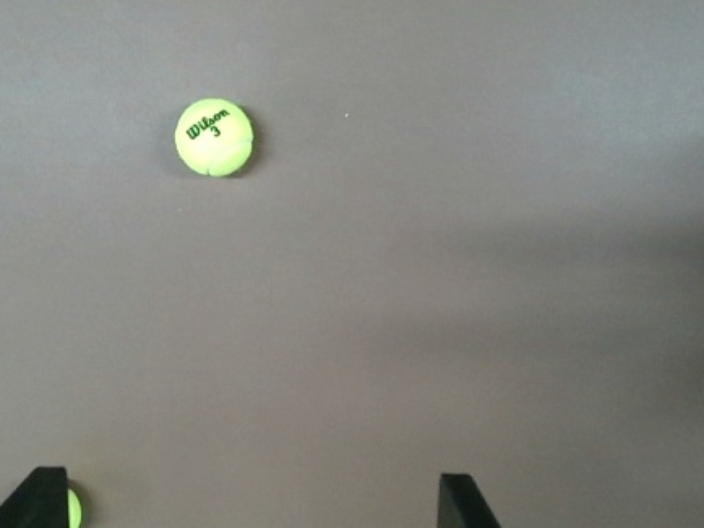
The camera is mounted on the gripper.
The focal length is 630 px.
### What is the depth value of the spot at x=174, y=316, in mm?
Roughly 608 millimeters.

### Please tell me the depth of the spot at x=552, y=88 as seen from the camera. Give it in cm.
59.8 centimeters.

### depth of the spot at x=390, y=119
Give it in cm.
Estimated at 59.2 centimeters.

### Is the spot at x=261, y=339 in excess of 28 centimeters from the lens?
Yes.

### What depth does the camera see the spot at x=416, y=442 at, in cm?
64.3 centimeters, roughly.

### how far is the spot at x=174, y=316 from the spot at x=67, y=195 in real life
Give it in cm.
About 15.6 centimeters.

